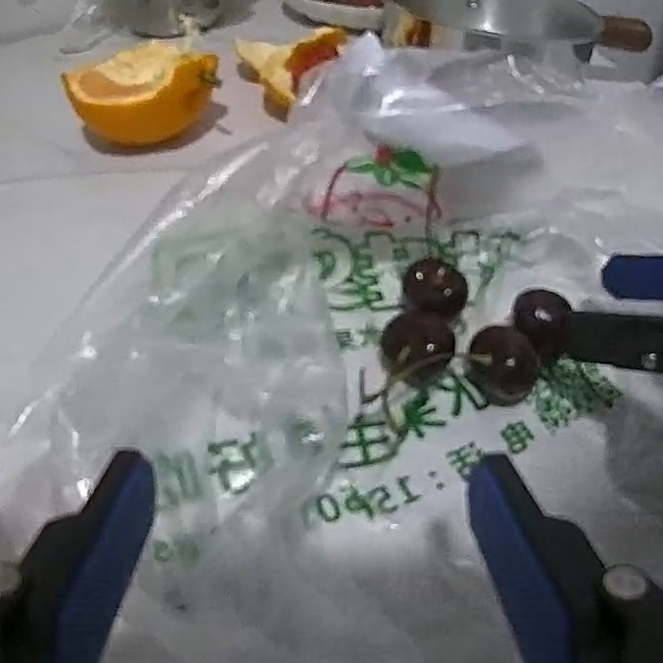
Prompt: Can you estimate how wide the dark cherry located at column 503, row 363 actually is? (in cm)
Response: Roughly 2.4 centimetres

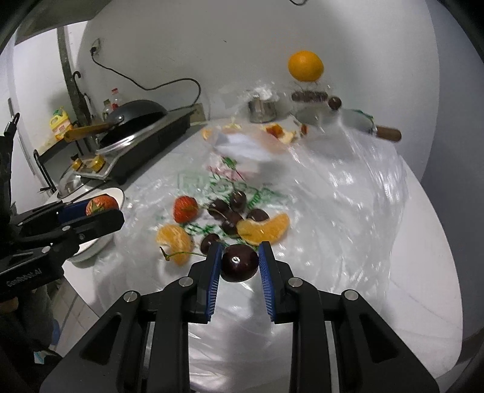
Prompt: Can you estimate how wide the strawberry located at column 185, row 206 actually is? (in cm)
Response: Roughly 3.6 centimetres

